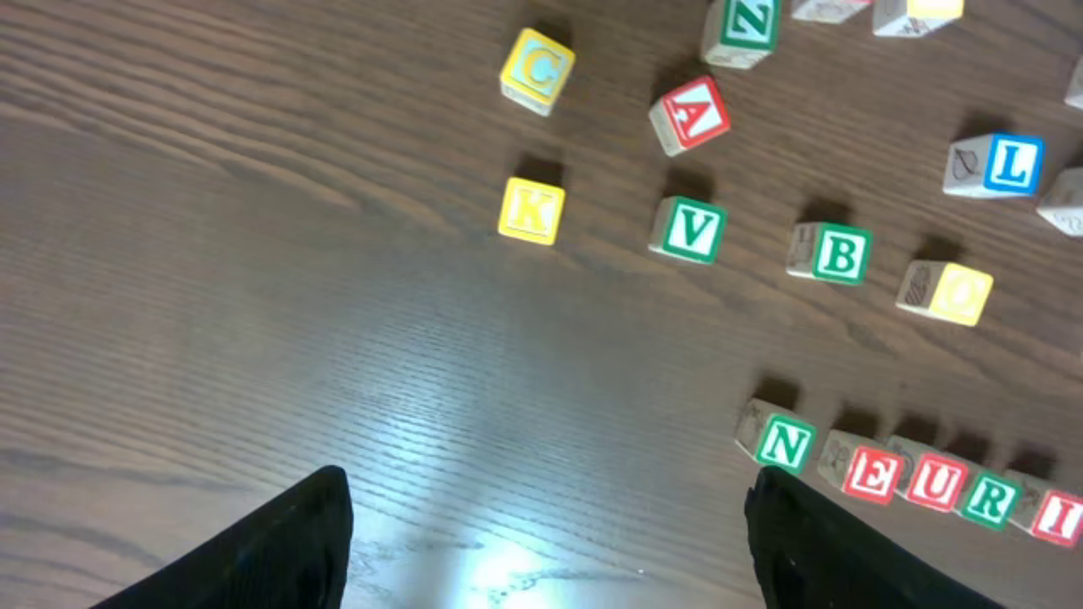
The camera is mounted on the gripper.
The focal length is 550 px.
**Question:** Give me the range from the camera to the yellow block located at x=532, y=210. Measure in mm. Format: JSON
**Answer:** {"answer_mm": 288}

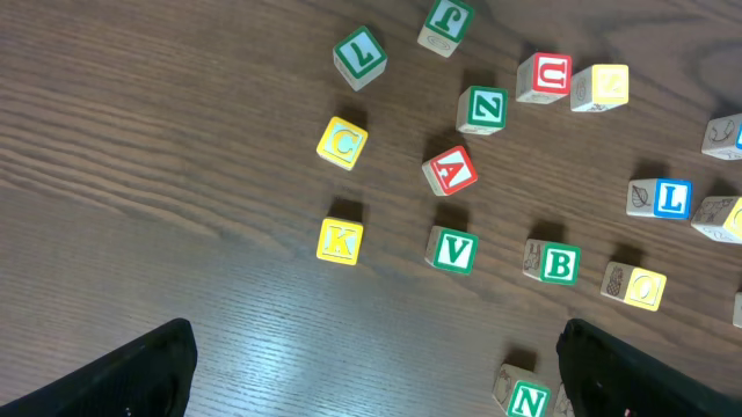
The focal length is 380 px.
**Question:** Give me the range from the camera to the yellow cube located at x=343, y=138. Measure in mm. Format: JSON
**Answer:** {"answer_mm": 276}

